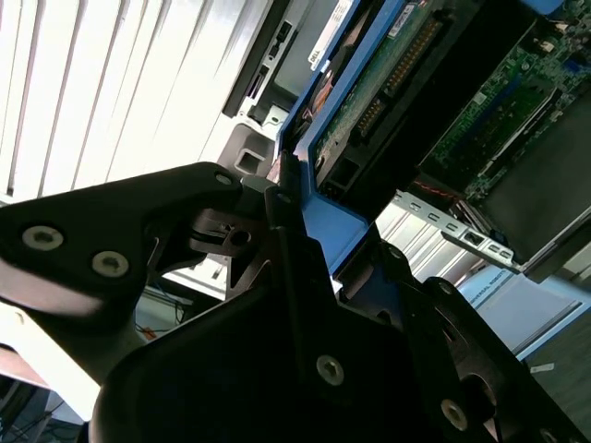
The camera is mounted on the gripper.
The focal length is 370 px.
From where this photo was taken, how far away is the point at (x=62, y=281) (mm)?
62 millimetres from the camera.
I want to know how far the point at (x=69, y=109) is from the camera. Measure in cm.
Estimated at 46 centimetres.
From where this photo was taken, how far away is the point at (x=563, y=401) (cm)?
I'd estimate 218 centimetres.
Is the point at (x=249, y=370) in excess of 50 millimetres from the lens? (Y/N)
Y.
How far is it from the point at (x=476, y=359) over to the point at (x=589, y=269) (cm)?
Around 65 centimetres, point to point.
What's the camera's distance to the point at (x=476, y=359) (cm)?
I'd say 10 centimetres.
